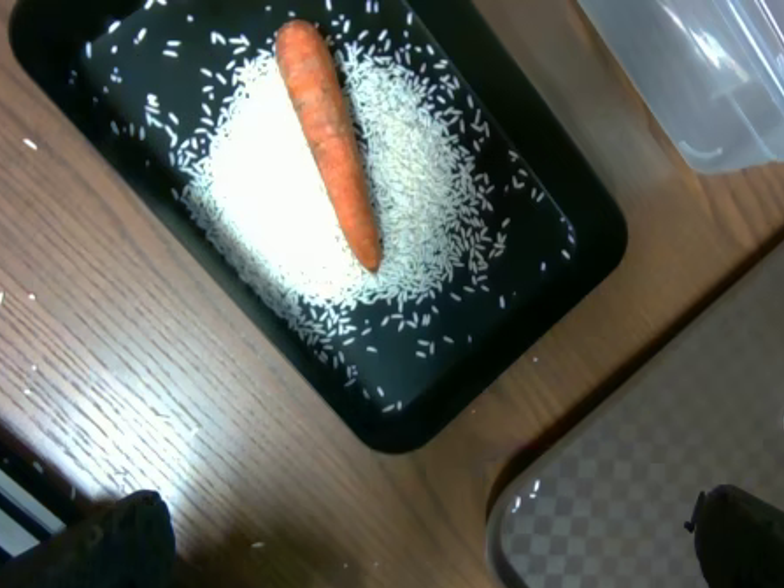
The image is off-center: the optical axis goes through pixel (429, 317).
1. quick one: x, y, z of the orange carrot from the camera in cm? axes x right, y down, z forward.
(-6.1, -12.2, 28.0)
